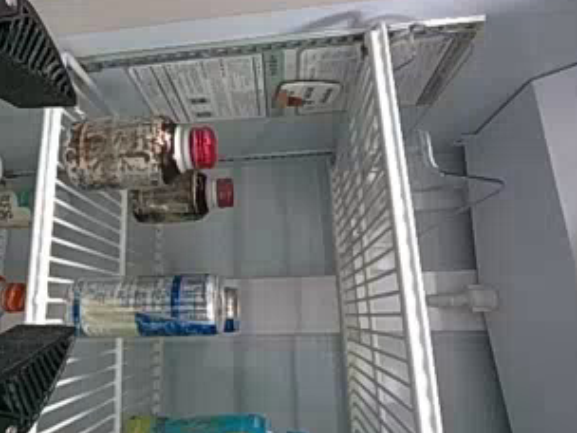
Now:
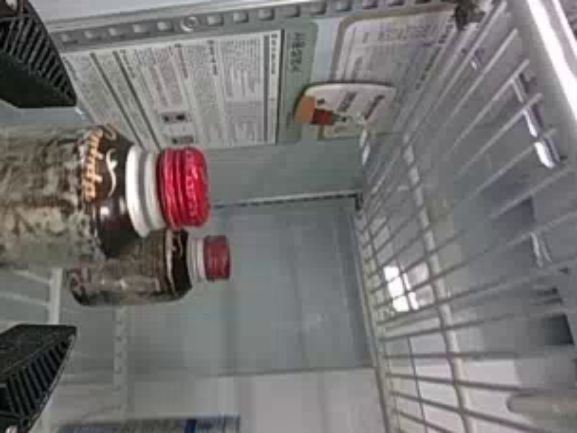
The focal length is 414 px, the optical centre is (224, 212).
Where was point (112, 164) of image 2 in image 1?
[168, 136]
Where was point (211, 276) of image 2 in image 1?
[221, 204]
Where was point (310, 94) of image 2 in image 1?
[284, 88]
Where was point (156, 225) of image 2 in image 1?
[189, 167]
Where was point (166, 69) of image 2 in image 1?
[193, 74]
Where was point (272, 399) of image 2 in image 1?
[263, 294]
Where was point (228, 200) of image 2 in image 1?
[237, 155]
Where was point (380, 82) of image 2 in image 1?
[329, 81]
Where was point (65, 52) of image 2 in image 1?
[135, 66]
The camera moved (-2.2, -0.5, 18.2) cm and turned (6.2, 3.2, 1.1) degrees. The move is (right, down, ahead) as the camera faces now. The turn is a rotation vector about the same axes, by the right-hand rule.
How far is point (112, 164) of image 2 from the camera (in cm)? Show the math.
Match in image 1: (168, 136)
Lens distortion: small
Without the rotation = (168, 136) rotated by (-6.2, -3.2, -1.1) degrees = (144, 182)
Parallax in x = 144 - 112 = 32 px
Pixels from centre = 144 - 224 = -80 px
Depth = (focal length * move right - pixels from centre * move ahead) / parallax = (414 * (-2.2) - (-80) * 18.2) / 32 = (-910.8 - (-1456)) / 32 = 545.2 / 32 = 17.0 cm
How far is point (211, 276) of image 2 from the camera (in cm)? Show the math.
Match in image 1: (221, 204)
Lens distortion: small
Without the rotation = (221, 204) rotated by (-6.2, -3.2, -1.1) degrees = (198, 249)
Parallax in y = 249 - 276 = -27 px
Pixels from centre = 249 - 212 = 37 px
Depth = (focal length * move down - pixels from centre * move ahead) / parallax = (414 * (-0.5) - 37 * 18.2) / (-27) = (-207 - 673.4) / (-27) = -880.4 / (-27) = 32.6 cm
